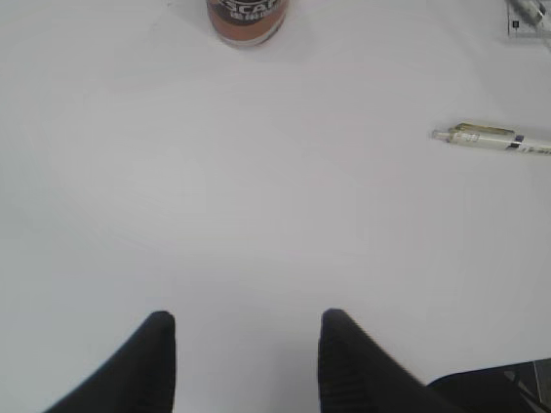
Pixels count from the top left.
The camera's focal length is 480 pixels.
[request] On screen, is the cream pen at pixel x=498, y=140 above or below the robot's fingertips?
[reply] The cream pen at pixel x=498, y=140 appears above the robot's fingertips in the photo.
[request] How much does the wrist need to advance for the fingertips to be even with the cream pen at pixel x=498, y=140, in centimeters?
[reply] 24.6 cm more.
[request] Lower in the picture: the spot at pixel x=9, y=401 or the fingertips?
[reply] The spot at pixel x=9, y=401 is lower in the picture.
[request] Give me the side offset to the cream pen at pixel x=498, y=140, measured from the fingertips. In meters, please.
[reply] Roughly 0.183 m to the right.
